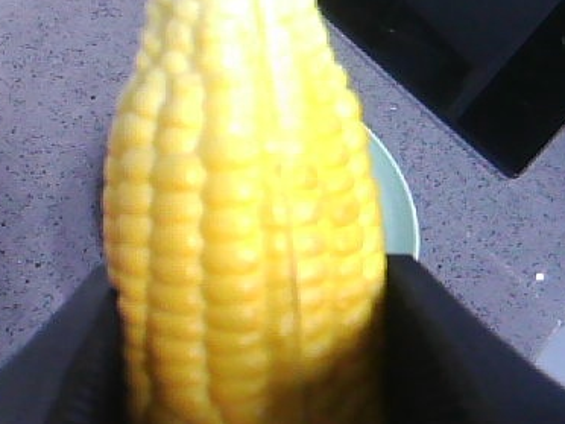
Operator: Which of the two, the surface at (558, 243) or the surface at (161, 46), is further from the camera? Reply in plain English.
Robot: That's the surface at (558, 243).
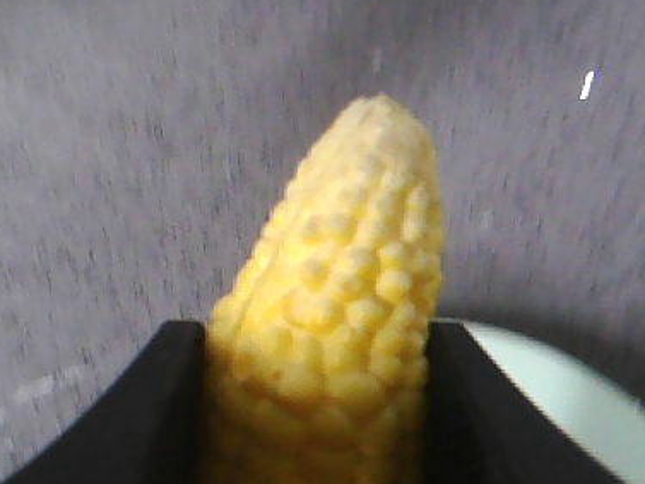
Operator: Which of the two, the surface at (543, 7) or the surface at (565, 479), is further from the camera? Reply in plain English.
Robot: That's the surface at (543, 7).
